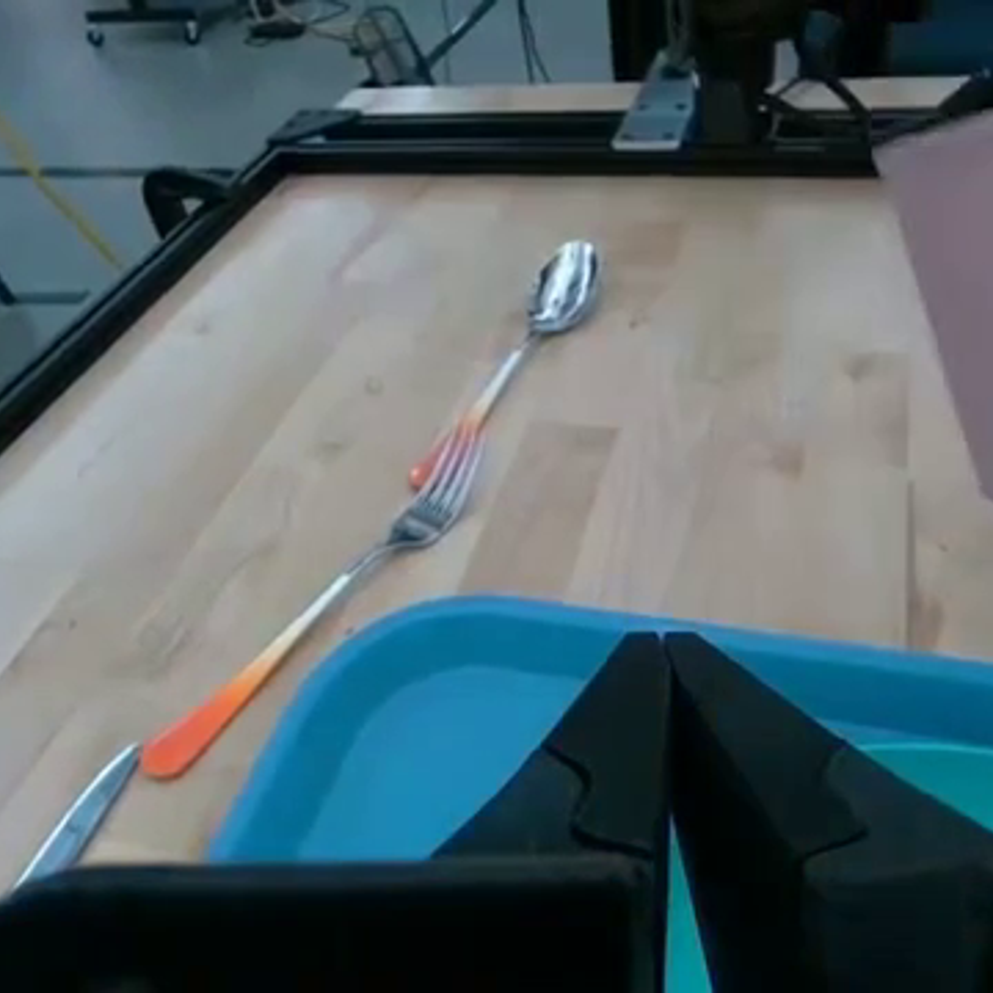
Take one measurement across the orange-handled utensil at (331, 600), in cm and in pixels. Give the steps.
Actual span ~ 21.0 cm
Endpoints: (159, 777), (481, 448)
Span in pixels = sqrt((481 - 159)**2 + (777 - 448)**2) = 460 px
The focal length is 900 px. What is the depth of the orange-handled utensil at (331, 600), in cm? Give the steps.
Depth = focal length * actual span / span in pixels = 900 * 21.0 / 460 = 41.1 cm
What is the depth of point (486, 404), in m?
0.482
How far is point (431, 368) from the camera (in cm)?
51.6
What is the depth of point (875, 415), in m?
0.445
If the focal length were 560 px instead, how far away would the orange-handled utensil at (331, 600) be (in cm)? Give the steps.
Depth = focal length * actual span / span in pixels = 560 * 21.0 / 460 = 25.6 cm
